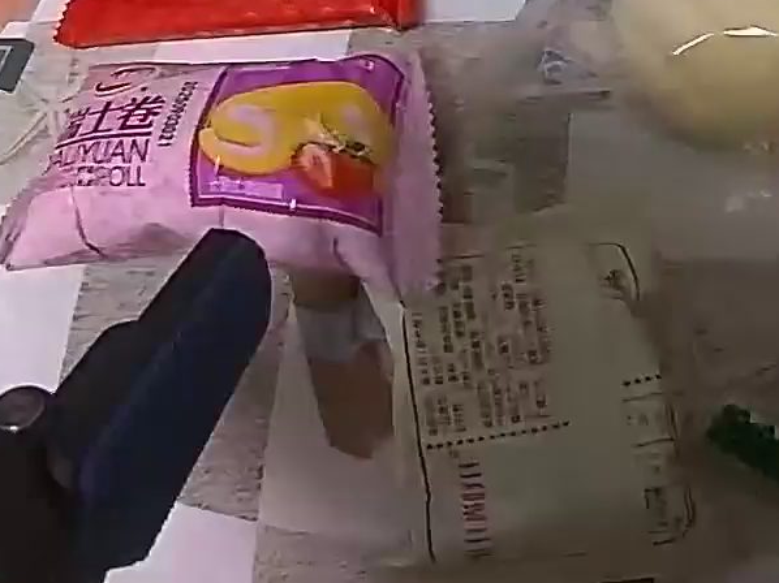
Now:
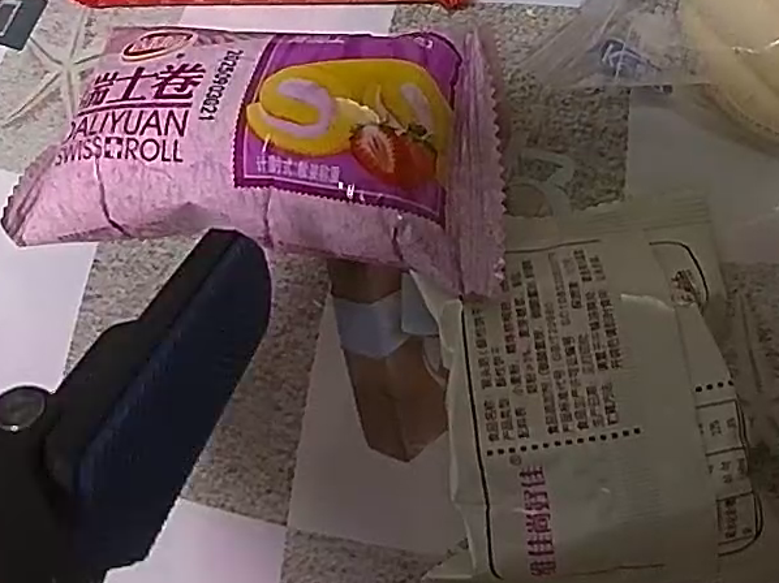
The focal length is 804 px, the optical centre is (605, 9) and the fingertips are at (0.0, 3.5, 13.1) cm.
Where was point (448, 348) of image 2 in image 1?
[394, 350]
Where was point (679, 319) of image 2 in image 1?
[607, 316]
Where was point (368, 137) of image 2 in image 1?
[308, 155]
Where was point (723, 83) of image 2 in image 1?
[650, 87]
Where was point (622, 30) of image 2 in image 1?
[557, 40]
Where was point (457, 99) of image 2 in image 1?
[399, 115]
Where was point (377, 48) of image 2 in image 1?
[320, 72]
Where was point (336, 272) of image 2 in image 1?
[298, 282]
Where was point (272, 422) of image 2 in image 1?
[244, 424]
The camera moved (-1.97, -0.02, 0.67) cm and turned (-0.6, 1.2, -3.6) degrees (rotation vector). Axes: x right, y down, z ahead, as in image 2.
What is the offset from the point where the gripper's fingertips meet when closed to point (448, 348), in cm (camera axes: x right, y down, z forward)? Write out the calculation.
In image 1: (394, 350)
Lens distortion: too large to triangulate
Estimated depth: about 13.4 cm
Right of the camera: about -2.8 cm
Down from the camera: about 6.1 cm
From the fingertips = (right, down, depth) - fingertips = (-2.8, 6.1, 13.4) - (0.0, 3.5, 13.1) = (-2.8, 2.6, 0.3) cm
Between the fingers? no
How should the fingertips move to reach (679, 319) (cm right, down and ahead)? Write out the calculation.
In image 1: (607, 316)
Lens distortion: noticeable, but triangulation still works here
Without the rotation = (607, 316) rotated by (0.6, -1.2, 3.6) degrees = (571, 306)
Parallax in x = 571 - 679 = -108 px
Pixels from centre = 571 - 605 = -34 px
Depth = (focal length * move right - pixels from centre * move ahead) / parallax = (804 * (-1.97) - (-34) * 0.67) / (-108) = (-1583.88 - (-22.78)) / (-108) = -1561.1 / (-108) = 14.5 cm
Right of the camera: about 1.4 cm
Down from the camera: about 5.9 cm
From the fingertips = (right, down, depth) - fingertips = (1.4, 5.9, 14.5) - (0.0, 3.5, 13.1) = (1.4, 2.4, 1.4) cm
Between the fingers? no
